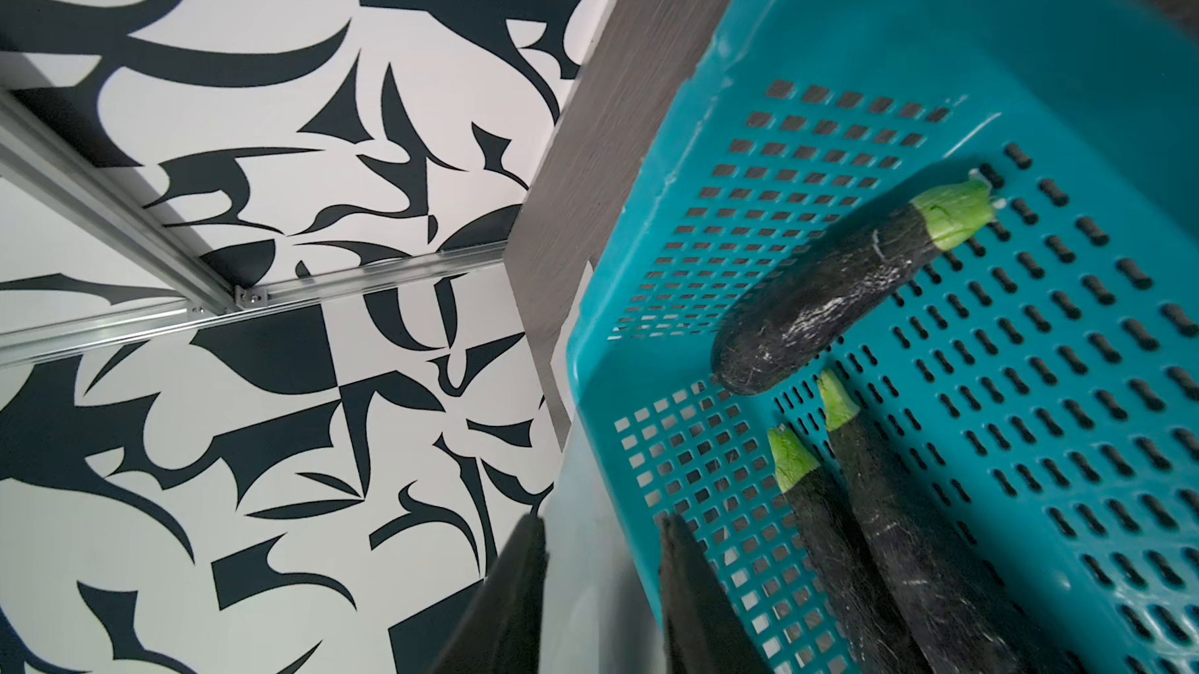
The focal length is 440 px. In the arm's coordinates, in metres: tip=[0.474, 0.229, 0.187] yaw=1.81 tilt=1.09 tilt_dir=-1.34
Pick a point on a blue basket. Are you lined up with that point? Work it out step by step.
Blue basket: at (1110, 510)
Going straight down, the gripper lands at: (1008, 337)
Error right in the picture: about 0.042 m
Error up in the picture: about -0.040 m
Picture right, in the arm's axes = (cos(yaw), sin(yaw)) = (cos(1.81), sin(1.81)) = (-0.237, 0.972)
Picture up, in the arm's axes = (-sin(yaw), cos(yaw)) = (-0.972, -0.237)
Move = error right * picture right + error up * picture up = 0.042 * (-0.237, 0.972) + (-0.040) * (-0.972, -0.237) = (0.029, 0.050) m
New position = tip + move = (0.474, 0.229) + (0.029, 0.050) = (0.503, 0.279) m
Distance to move = sqrt(0.029^2 + 0.050^2) = 0.058 m
Lined up (within 0.02 m)? 0.058 >= 0.02, so no
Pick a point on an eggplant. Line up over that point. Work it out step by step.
Eggplant: at (828, 285)
Going straight down, the gripper lands at: (1008, 337)
Error right in the picture: about -0.053 m
Error up in the picture: about 0.004 m
Picture right, in the arm's axes = (cos(yaw), sin(yaw)) = (cos(1.81), sin(1.81)) = (-0.237, 0.972)
Picture up, in the arm's axes = (-sin(yaw), cos(yaw)) = (-0.972, -0.237)
Move = error right * picture right + error up * picture up = -0.053 * (-0.237, 0.972) + 0.004 * (-0.972, -0.237) = (0.009, -0.052) m
New position = tip + move = (0.474, 0.229) + (0.009, -0.052) = (0.483, 0.177) m
Distance to move = sqrt(0.009^2 + (-0.052)^2) = 0.053 m
Lined up to begin with (within 0.02 m)? 0.053 >= 0.02, so no
